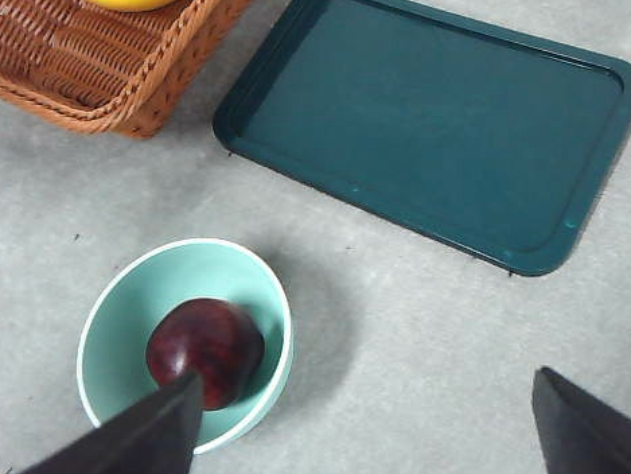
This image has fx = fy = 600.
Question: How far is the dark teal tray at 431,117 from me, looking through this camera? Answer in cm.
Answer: 41.0 cm

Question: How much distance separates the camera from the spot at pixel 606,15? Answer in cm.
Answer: 41.1 cm

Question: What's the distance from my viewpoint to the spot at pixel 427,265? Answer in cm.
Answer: 37.2 cm

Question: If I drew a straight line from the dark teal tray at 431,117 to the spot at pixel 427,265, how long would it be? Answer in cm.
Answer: 10.7 cm

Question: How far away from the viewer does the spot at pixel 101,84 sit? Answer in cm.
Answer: 49.0 cm

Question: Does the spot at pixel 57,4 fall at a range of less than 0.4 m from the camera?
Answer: No

